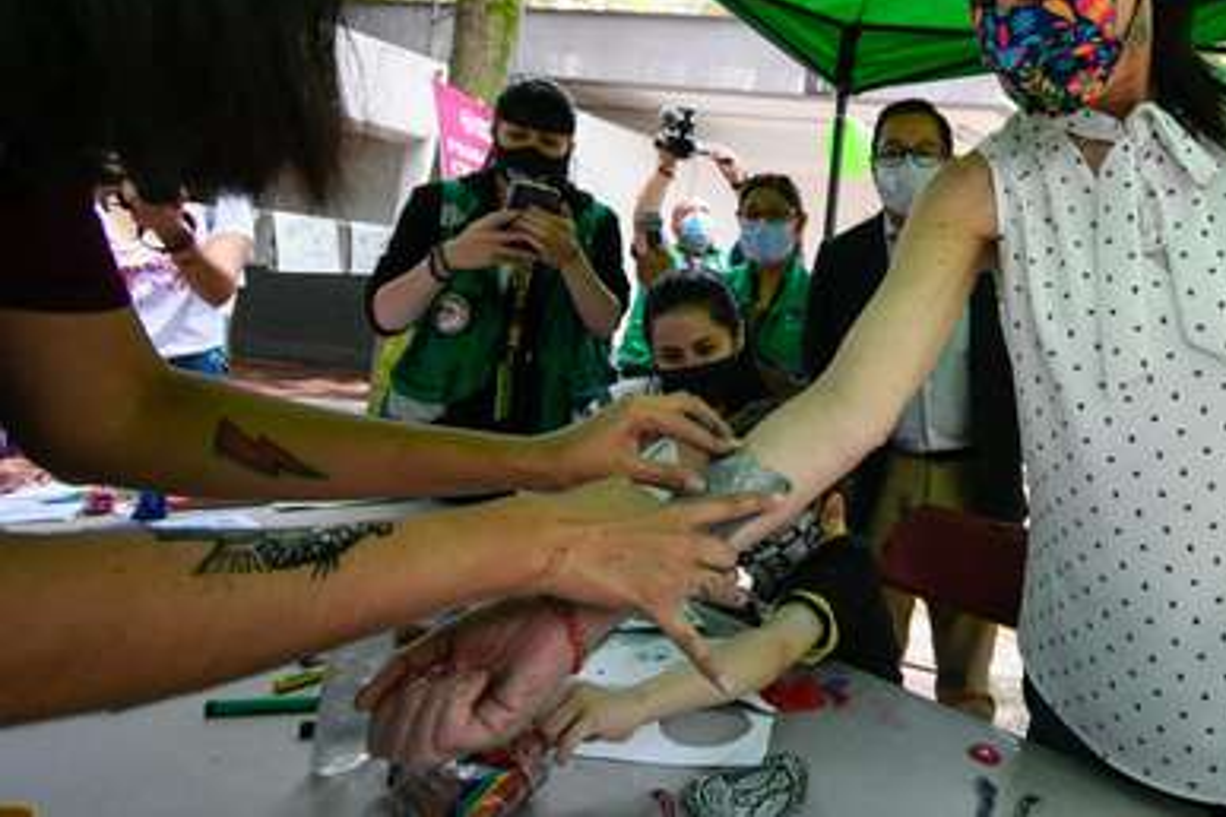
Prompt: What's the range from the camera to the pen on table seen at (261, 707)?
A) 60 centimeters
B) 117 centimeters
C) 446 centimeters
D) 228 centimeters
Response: B

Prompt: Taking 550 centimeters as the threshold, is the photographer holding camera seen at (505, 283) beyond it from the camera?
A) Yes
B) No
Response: B

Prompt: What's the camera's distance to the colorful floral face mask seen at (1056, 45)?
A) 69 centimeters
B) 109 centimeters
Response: B

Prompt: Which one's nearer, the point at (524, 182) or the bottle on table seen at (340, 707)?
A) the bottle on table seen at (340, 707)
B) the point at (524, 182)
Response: A

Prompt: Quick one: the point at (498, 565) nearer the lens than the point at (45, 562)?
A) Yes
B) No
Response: B

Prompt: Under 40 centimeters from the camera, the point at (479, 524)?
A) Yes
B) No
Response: B

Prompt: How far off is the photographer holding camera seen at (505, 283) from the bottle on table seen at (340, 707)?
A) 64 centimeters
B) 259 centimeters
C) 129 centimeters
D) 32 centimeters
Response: C

